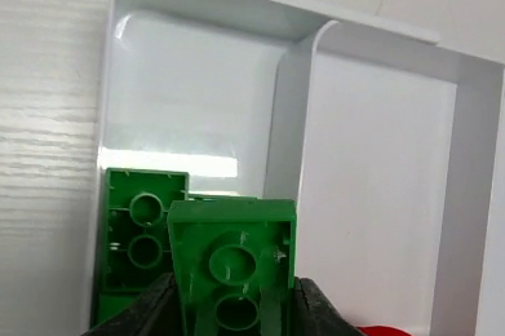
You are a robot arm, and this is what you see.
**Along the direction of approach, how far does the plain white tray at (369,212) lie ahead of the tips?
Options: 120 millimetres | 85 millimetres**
85 millimetres

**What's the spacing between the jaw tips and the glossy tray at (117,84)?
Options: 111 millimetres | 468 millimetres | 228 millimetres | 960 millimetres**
111 millimetres

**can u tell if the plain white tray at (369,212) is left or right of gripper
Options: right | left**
right

